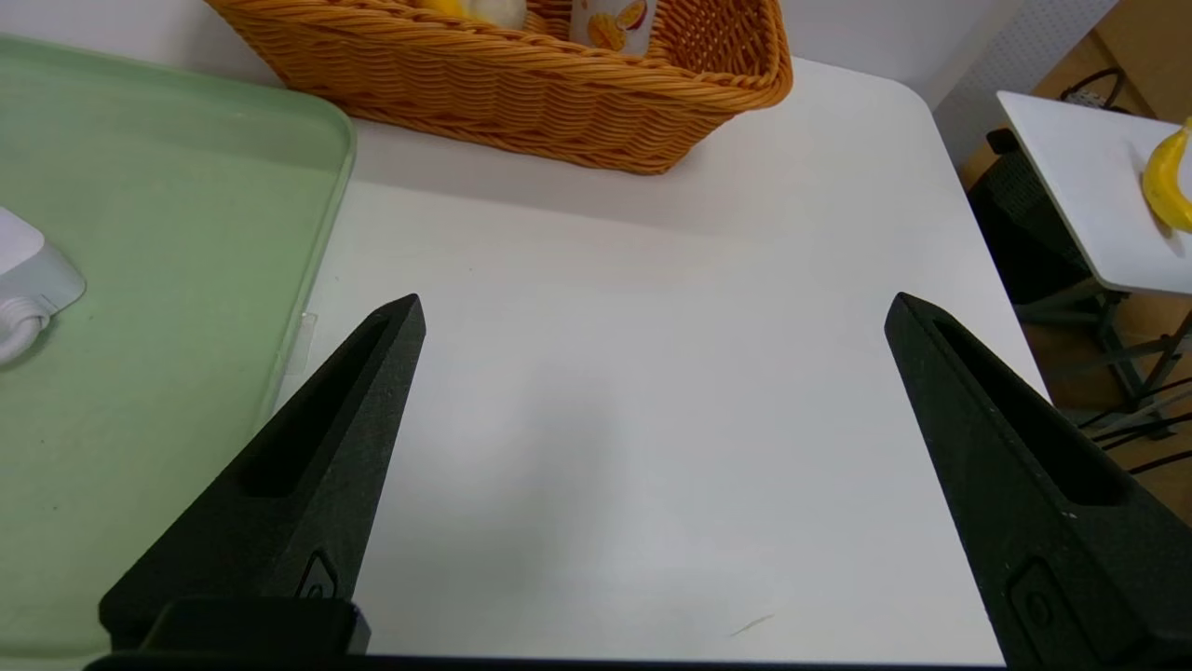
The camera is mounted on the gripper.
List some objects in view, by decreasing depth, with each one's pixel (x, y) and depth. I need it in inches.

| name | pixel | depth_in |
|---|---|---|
| small white table | [1090, 163] | 39.1 |
| brown wicker basket | [534, 89] | 11.6 |
| small white table | [670, 416] | 11.2 |
| green tray | [196, 213] | 11.0 |
| white plastic device | [36, 281] | 8.9 |

